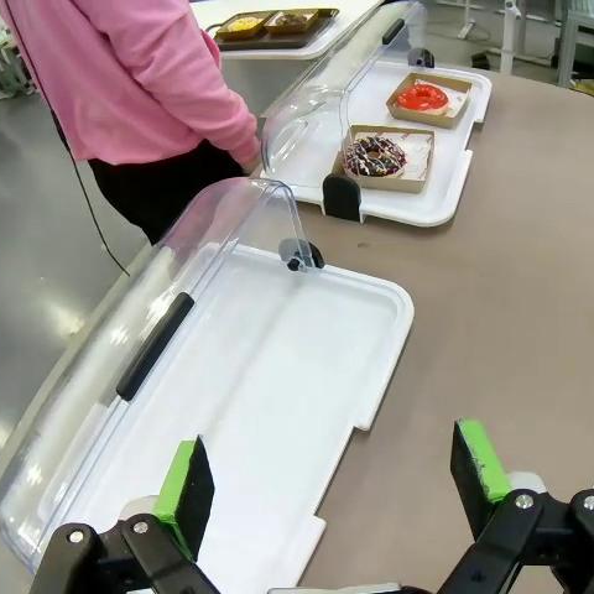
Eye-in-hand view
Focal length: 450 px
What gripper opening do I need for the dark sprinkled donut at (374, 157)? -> 3.6 in
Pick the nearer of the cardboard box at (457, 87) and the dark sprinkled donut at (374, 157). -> the dark sprinkled donut
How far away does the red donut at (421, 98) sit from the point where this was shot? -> 29.0 in
